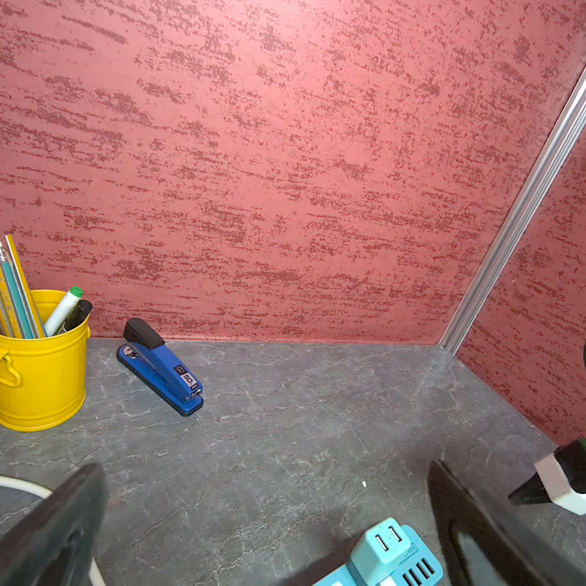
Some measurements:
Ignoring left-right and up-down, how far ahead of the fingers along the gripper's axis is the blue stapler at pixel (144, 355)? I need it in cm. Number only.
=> 30.5
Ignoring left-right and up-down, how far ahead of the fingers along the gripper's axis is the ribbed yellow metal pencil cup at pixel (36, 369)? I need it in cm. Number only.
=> 19.8
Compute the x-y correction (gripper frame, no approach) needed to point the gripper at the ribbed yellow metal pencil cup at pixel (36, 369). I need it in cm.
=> left by 22.9, down by 12.6
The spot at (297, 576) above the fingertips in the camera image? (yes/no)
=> no
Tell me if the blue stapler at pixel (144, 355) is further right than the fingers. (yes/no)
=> no
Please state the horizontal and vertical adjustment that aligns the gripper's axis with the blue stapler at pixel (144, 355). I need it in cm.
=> left by 16.7, down by 19.0
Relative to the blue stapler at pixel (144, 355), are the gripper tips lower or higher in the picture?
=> lower
